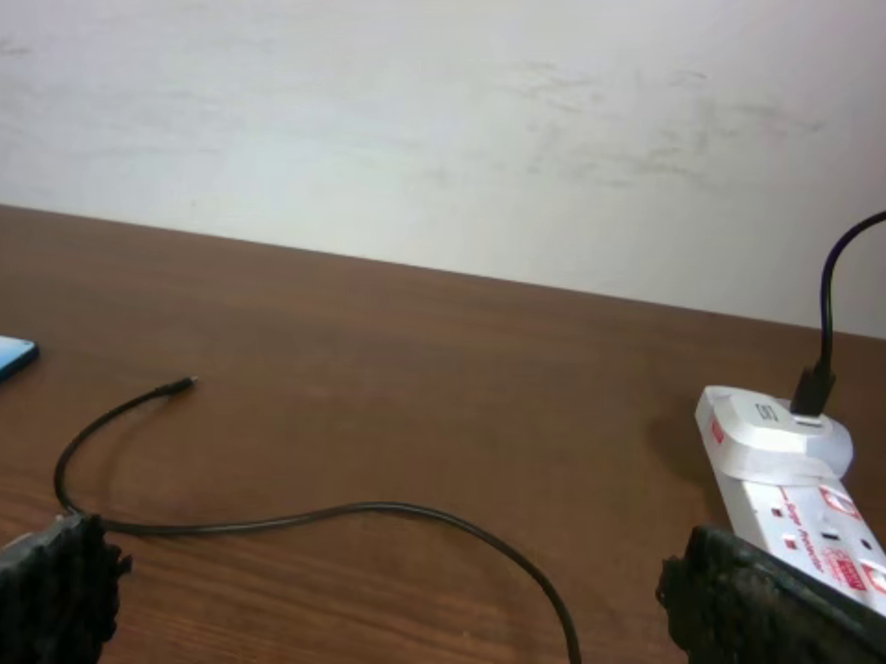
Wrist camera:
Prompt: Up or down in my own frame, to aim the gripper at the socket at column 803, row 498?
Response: down

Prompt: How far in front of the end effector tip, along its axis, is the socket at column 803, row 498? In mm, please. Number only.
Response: 186

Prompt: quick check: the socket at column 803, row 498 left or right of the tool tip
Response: right

